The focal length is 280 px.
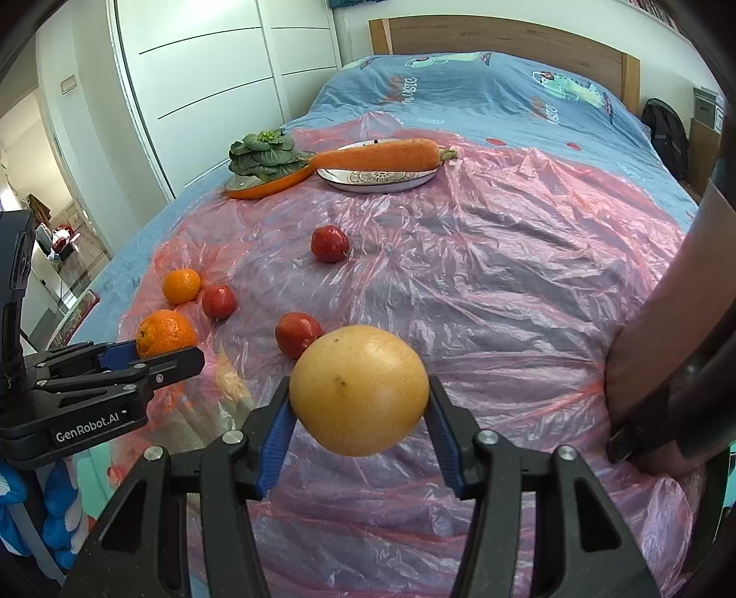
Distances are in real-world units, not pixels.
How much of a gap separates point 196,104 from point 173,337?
43.30 inches

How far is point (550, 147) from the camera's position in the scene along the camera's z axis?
1.404 ft

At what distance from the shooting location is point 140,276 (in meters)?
0.321

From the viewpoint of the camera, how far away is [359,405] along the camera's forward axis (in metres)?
0.085

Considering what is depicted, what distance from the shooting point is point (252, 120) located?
98.8 cm

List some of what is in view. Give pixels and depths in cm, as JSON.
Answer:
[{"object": "yellow grapefruit", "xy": [359, 386], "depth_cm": 8.5}]

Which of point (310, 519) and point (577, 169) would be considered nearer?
point (310, 519)

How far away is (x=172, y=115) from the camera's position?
2.177 ft

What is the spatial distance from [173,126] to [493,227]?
1.072 meters

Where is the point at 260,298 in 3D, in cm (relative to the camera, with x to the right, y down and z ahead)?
(-8.7, -0.9, 23.9)

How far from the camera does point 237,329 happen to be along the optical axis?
0.728ft

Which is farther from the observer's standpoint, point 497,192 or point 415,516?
point 497,192

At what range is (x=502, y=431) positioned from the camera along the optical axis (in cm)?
13.7

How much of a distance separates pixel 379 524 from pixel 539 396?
120 mm

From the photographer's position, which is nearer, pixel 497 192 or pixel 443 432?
pixel 443 432

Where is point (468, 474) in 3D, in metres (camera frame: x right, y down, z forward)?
(0.030, 0.046, 0.065)

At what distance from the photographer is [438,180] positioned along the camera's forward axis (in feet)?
1.093

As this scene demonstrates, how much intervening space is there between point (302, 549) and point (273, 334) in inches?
6.17
